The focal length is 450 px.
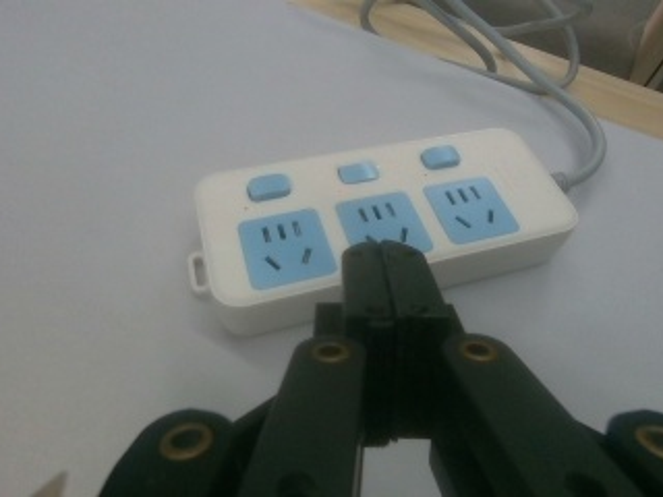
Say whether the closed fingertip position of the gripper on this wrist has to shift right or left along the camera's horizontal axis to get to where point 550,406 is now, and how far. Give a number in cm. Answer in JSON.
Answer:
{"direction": "right", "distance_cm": 1.8}

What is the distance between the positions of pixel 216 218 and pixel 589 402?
0.17 m

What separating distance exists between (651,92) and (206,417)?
425 millimetres

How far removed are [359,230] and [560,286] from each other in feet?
0.35

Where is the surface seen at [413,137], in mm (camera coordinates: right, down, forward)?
(50, -67, 272)

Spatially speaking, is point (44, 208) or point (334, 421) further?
point (44, 208)

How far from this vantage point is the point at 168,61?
11.70 inches

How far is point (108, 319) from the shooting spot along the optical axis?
19.2 centimetres

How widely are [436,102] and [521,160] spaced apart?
91mm

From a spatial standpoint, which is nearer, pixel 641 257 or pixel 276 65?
pixel 641 257

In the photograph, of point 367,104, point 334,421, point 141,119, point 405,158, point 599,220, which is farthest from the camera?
point 367,104

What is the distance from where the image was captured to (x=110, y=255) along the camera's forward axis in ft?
0.69

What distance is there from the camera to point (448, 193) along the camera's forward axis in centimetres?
20.5

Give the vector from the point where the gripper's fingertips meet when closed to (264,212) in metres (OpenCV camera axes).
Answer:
(-0.039, -0.022, 0.080)

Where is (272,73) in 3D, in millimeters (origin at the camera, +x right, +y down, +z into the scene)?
(-39, -116, 298)

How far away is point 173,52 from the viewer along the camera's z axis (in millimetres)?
302

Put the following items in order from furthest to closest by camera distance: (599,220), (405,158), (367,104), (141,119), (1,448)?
1. (367,104)
2. (141,119)
3. (599,220)
4. (405,158)
5. (1,448)

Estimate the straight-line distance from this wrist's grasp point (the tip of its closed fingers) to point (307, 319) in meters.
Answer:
0.09

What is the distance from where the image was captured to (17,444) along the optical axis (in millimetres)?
162

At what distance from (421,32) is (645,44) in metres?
1.38

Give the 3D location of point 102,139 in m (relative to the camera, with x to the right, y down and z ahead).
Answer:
(-0.128, -0.061, 0.252)

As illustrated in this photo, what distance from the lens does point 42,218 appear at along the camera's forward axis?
0.22 meters

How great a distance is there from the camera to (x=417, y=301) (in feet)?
0.28

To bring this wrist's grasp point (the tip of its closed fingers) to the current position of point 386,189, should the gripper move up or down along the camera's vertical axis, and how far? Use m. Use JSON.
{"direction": "up", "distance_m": 0.033}

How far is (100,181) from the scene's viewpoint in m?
0.23

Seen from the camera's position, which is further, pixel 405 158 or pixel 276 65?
pixel 276 65

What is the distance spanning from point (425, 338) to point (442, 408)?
0.01 metres
